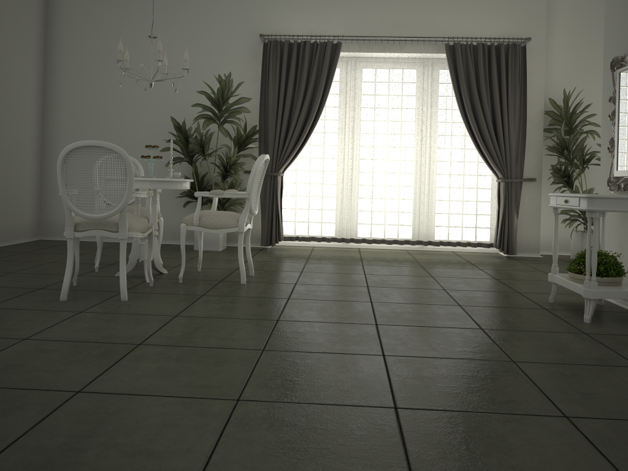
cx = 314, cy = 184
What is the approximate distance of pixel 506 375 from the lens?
2.38 metres

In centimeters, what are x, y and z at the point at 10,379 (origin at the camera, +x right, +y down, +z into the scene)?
(-122, 78, 217)

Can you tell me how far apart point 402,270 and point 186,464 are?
13.0ft

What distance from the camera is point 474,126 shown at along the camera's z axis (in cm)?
647

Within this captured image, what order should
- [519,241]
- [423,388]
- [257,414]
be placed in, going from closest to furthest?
[257,414]
[423,388]
[519,241]

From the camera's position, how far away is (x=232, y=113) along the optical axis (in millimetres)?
6109

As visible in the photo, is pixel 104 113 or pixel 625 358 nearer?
pixel 625 358

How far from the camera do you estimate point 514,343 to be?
289 centimetres

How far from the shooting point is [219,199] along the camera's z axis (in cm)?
652

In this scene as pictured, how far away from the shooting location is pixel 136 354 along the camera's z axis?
2.52 meters

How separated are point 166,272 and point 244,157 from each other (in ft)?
8.13

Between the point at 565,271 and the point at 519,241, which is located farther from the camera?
the point at 519,241

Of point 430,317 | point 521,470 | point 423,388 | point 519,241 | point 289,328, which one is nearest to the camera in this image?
point 521,470

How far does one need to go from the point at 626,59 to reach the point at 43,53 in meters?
6.62

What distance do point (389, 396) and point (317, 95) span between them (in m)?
4.89

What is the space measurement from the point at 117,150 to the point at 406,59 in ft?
13.9

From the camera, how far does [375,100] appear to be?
22.2 ft

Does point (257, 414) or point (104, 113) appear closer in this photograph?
point (257, 414)

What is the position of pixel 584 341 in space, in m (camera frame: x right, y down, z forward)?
(1.48, 0.86, 2.96)

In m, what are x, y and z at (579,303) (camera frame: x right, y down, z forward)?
(1.95, 0.87, 3.98)

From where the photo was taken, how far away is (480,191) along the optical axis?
6657 mm

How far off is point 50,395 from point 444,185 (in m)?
5.49

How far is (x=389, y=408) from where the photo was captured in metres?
1.99
